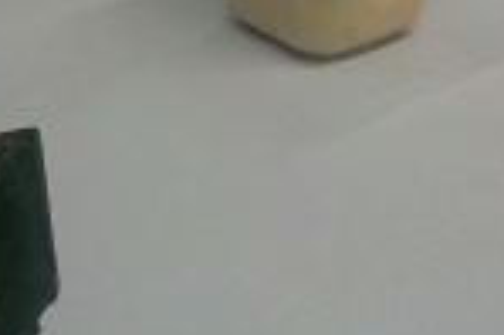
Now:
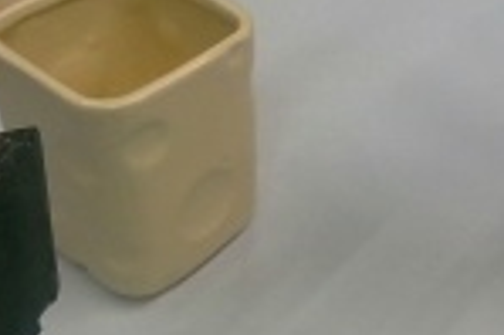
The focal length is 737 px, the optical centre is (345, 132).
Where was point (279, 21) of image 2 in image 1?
out of view
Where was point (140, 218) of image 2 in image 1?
out of view
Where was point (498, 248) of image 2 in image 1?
out of view
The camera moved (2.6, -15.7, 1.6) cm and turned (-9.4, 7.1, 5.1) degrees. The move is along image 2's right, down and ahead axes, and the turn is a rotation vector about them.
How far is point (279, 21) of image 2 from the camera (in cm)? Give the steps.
Match in image 1: out of view, so can't triangulate
Estimated depth: about 48.9 cm
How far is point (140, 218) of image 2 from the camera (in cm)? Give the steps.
Match in image 1: out of view, so can't triangulate
Estimated depth: about 27.6 cm
